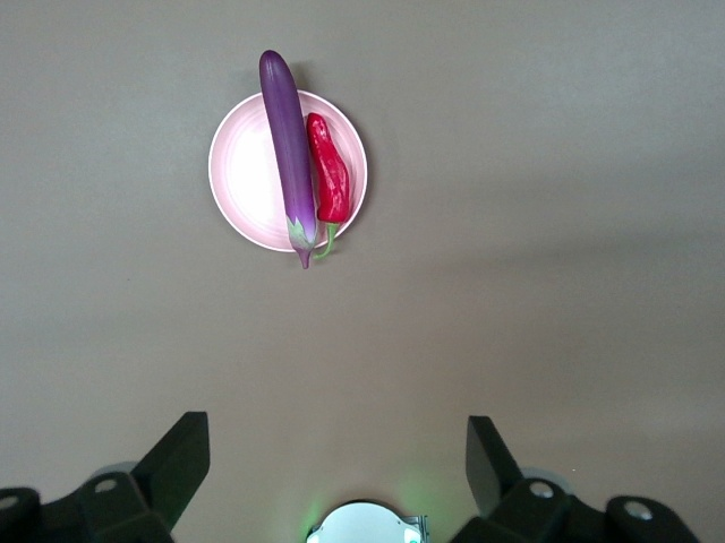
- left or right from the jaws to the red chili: left
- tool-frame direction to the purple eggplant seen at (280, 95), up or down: up
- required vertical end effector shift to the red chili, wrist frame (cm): up by 13.4
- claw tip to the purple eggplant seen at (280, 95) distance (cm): 42.3
